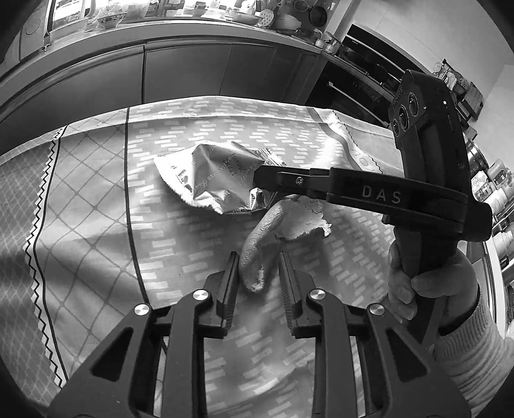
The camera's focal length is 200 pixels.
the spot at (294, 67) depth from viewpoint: 40.8in
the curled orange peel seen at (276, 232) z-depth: 5.5in
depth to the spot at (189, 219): 5.3in
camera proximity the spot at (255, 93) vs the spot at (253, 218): The spot at (253, 218)
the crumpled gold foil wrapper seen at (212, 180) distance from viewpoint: 5.5in
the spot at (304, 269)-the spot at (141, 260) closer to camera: The spot at (141, 260)
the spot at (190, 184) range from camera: 5.3in
